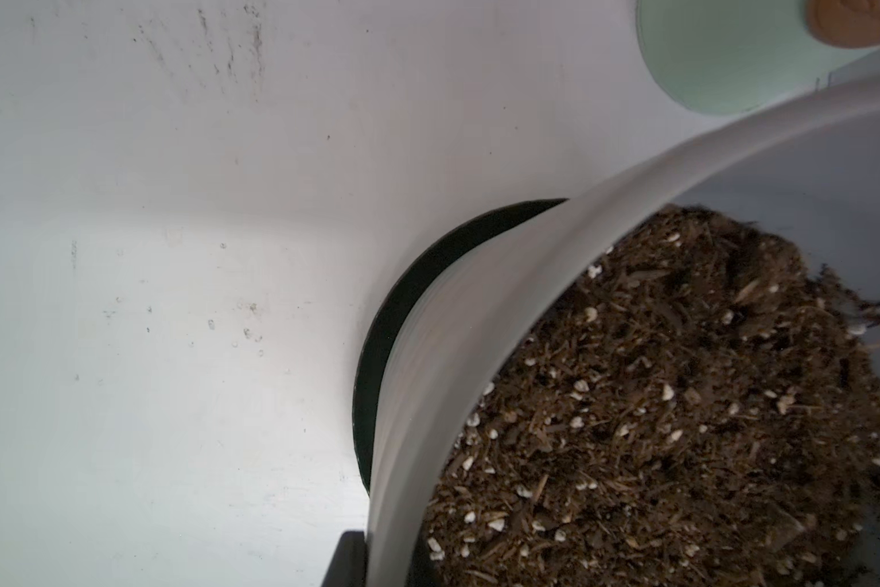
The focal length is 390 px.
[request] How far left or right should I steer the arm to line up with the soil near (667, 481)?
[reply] Right 3.9 in
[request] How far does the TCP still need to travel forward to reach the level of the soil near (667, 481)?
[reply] 1.4 in
